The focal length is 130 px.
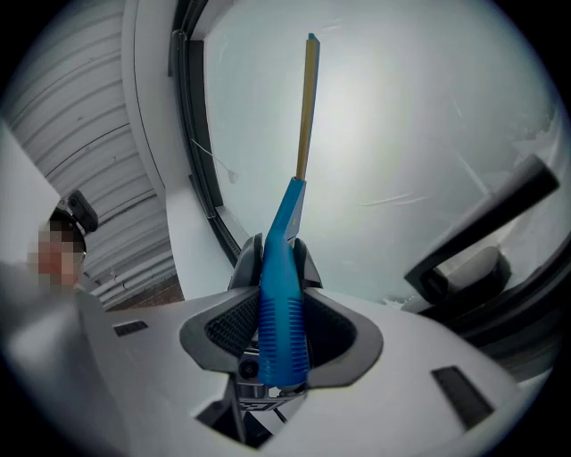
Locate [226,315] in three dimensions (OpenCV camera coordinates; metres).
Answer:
(-0.029, 0.045, 0.057)

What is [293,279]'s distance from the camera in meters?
0.095

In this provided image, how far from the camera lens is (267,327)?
0.074m

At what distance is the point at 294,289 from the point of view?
0.089 m

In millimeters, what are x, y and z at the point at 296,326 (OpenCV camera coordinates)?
(8, 64, 74)

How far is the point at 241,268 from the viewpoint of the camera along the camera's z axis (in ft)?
0.324

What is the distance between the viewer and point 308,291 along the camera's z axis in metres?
0.084

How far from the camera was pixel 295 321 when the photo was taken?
0.076 meters

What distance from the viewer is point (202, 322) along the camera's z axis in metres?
0.046

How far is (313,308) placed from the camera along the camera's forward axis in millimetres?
76

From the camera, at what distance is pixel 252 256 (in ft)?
0.339
